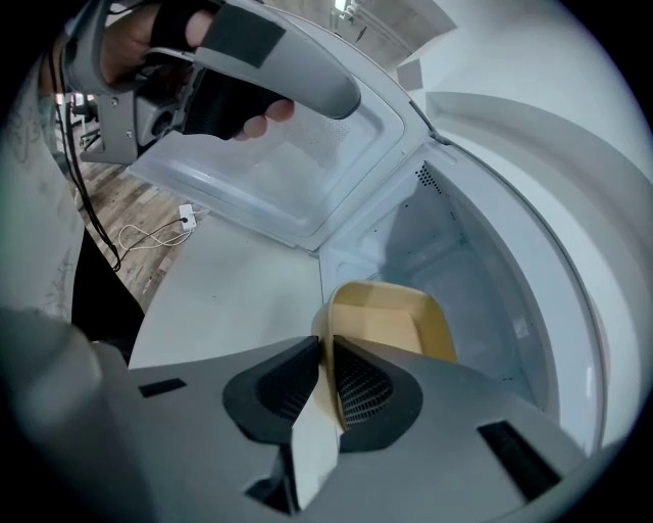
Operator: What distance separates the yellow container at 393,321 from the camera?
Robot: 15.3 centimetres
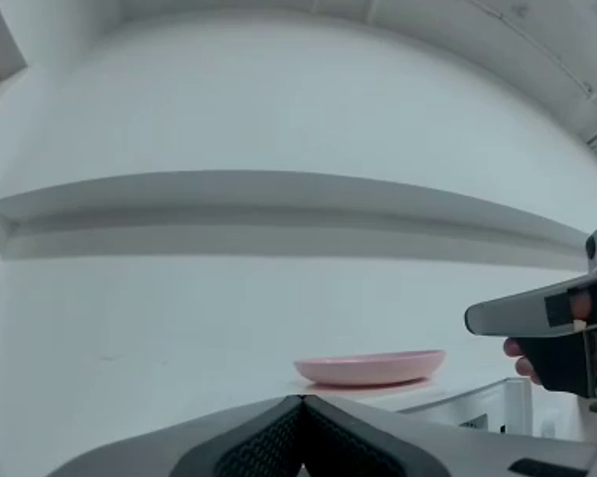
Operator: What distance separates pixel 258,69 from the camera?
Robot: 82.1 centimetres
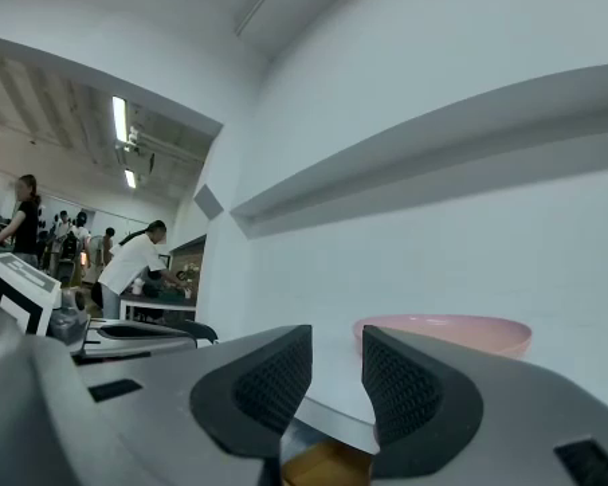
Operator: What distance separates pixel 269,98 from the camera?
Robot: 126.3 centimetres
